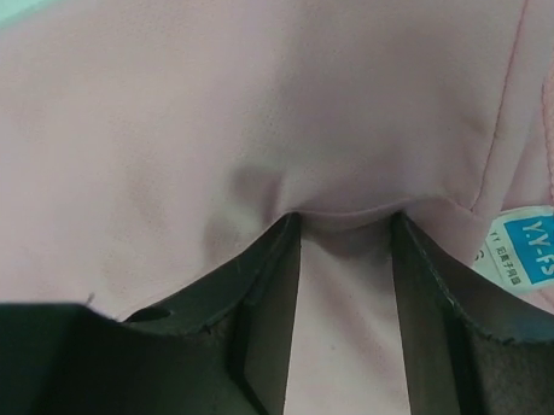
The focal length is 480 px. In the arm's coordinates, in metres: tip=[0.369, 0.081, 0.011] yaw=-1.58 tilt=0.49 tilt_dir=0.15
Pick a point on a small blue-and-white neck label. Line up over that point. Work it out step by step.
Small blue-and-white neck label: pixel (529, 247)
Where the gripper would land: (346, 218)
Error right in the picture ≈ 0.060 m
Error up in the picture ≈ -0.008 m
Picture right, in the arm's axes = (cos(yaw), sin(yaw)) = (cos(-1.58), sin(-1.58)) = (-0.009, -1.000)
Picture up, in the arm's axes = (-sin(yaw), cos(yaw)) = (1.000, -0.009)
Move = error right * picture right + error up * picture up = 0.060 * (-0.009, -1.000) + (-0.008) * (1.000, -0.009) = (-0.009, -0.060) m
New position = tip + move = (0.369, 0.081) + (-0.009, -0.060) = (0.360, 0.021) m
Distance to move = sqrt((-0.009)^2 + (-0.060)^2) = 0.061 m
Lined up already (within 0.02 m)? 0.061 >= 0.02, so no
